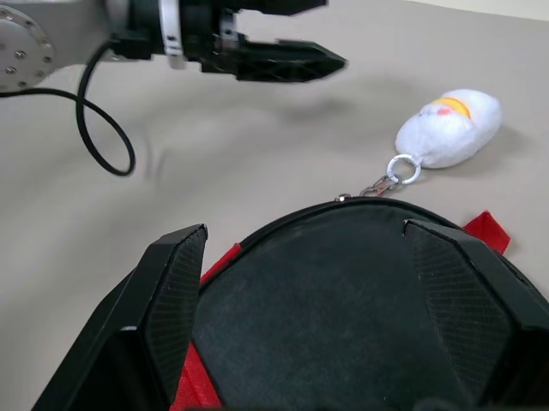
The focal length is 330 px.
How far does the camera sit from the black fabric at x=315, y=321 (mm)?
Roughly 171 mm
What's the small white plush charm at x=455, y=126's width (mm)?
Roughly 48 mm
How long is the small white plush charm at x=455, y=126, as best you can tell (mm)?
Roughly 68 mm
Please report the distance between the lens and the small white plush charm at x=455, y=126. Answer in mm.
Roughly 225 mm
